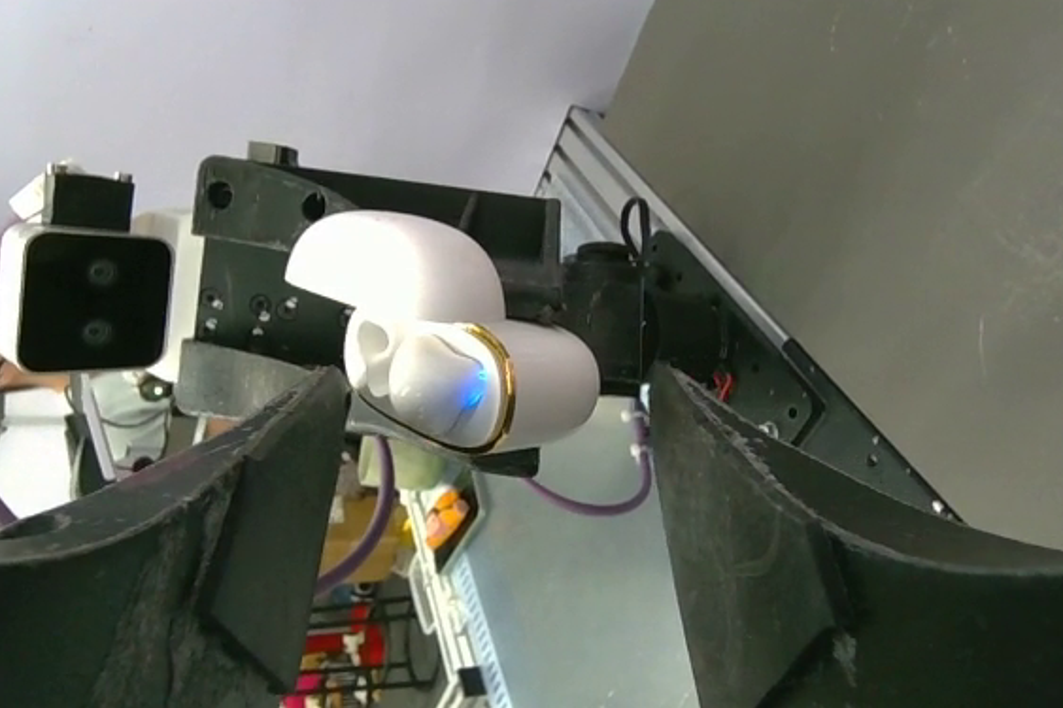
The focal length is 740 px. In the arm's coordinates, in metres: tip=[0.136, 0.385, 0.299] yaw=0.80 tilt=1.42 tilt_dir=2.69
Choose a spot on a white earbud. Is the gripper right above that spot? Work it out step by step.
White earbud: at (420, 374)
Where the gripper would land: (498, 380)
Gap right in the image ≈ 0.021 m, ignoring height (the point only appears left of the landing spot because of the viewpoint)
Gap up in the image ≈ -0.006 m
Image right, in the arm's axes = (cos(yaw), sin(yaw)) = (cos(0.80), sin(0.80)) = (0.697, 0.717)
Image up, in the arm's axes = (-sin(yaw), cos(yaw)) = (-0.717, 0.697)
Move = gap right × image right + gap up × image up = 0.021 × (0.697, 0.717) + (-0.006) × (-0.717, 0.697) = (0.019, 0.011) m
Target = tip + move = (0.136, 0.385) + (0.019, 0.011) = (0.155, 0.396) m
Length of the move = √(0.019² + 0.011²) = 0.022 m
Lined up (within 0.02 m)? 0.022 ≥ 0.02, so no
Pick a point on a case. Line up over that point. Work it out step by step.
Case: at (546, 372)
Where the gripper would land: (498, 380)
Gap right in the image ≈ 0.028 m
Gap up in the image ≈ -0.005 m
Image right, in the arm's axes = (cos(yaw), sin(yaw)) = (cos(0.80), sin(0.80)) = (0.697, 0.717)
Image up, in the arm's axes = (-sin(yaw), cos(yaw)) = (-0.717, 0.697)
Move = gap right × image right + gap up × image up = 0.028 × (0.697, 0.717) + (-0.005) × (-0.717, 0.697) = (0.023, 0.017) m
Target = tip + move = (0.136, 0.385) + (0.023, 0.017) = (0.159, 0.402) m
Length of the move = √(0.023² + 0.017²) = 0.029 m
Already lined up (within 0.02 m)? 0.029 ≥ 0.02, so no
